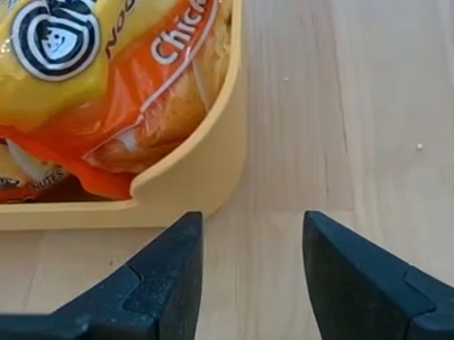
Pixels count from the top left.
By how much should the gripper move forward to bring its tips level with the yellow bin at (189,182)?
30 mm in the pointing direction.
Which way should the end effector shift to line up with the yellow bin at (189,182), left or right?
The answer is left.
